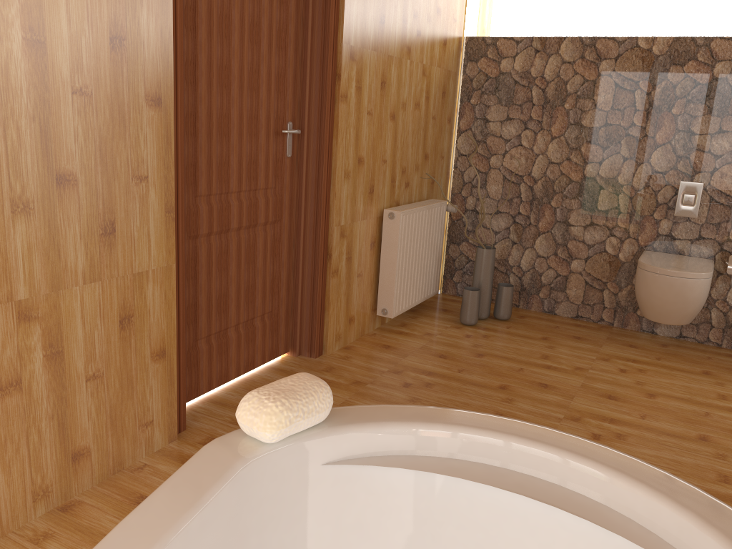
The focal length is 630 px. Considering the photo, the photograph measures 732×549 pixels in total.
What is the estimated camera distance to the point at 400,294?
11.7 feet

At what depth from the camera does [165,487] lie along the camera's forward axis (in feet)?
2.88

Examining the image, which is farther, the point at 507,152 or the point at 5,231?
the point at 507,152

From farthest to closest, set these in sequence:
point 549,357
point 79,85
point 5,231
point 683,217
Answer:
point 683,217, point 549,357, point 79,85, point 5,231

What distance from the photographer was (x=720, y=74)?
11.3ft

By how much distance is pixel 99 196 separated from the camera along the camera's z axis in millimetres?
1832

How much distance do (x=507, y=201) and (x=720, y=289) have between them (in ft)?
4.37

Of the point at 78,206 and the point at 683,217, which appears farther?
the point at 683,217

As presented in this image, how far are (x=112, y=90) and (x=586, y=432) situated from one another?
212cm

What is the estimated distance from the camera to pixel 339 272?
3.16m

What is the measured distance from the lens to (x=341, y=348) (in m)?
3.30

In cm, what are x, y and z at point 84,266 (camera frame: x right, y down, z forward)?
(-81, -2, 183)

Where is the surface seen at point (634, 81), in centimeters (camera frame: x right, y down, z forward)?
(154, -111, 364)

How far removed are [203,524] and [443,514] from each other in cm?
41

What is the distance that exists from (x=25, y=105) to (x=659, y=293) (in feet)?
9.89

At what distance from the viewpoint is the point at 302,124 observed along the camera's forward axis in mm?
2881

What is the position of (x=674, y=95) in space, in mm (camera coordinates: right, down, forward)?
(1729, -1004, 3554)

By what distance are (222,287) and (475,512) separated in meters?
1.79

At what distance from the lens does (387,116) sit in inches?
131

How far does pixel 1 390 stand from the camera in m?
1.67

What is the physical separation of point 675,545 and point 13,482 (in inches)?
65.3

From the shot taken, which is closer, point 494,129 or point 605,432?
point 605,432

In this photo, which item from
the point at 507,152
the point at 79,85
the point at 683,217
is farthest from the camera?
the point at 507,152
